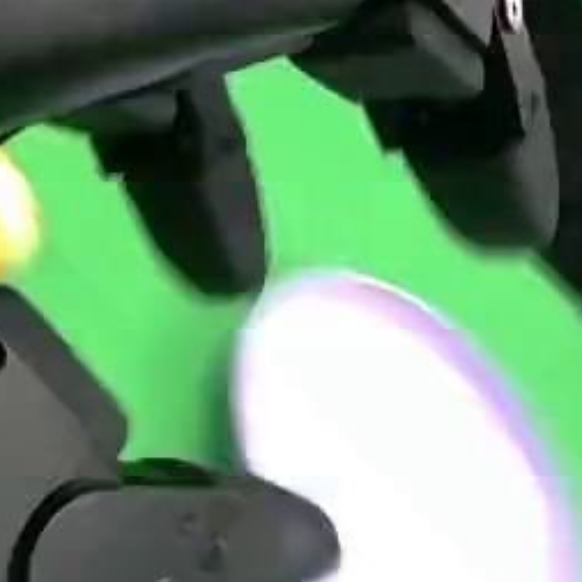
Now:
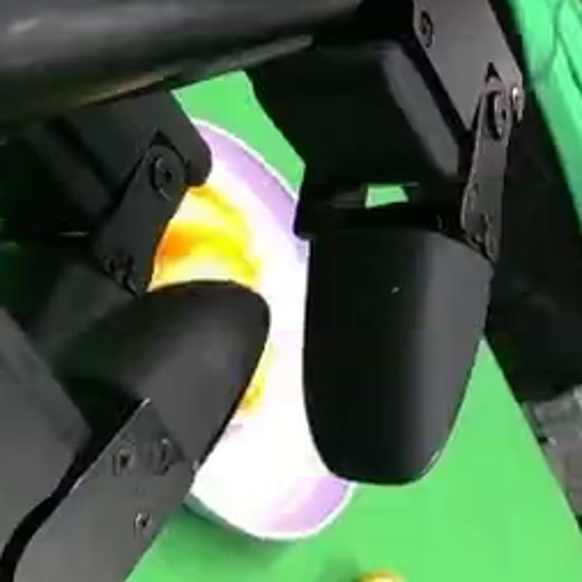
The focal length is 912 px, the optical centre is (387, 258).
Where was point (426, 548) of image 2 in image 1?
out of view
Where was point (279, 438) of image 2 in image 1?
out of view
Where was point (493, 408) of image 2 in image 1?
out of view
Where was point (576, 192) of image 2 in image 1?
out of view
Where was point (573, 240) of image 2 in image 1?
out of view
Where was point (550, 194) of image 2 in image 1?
out of view
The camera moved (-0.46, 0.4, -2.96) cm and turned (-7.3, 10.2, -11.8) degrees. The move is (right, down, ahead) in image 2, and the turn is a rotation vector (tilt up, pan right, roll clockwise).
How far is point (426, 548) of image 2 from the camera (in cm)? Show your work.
In image 1: out of view, so can't triangulate
Depth ≈ 52.7 cm
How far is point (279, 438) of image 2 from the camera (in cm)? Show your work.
In image 1: out of view, so can't triangulate
Depth ≈ 42.8 cm
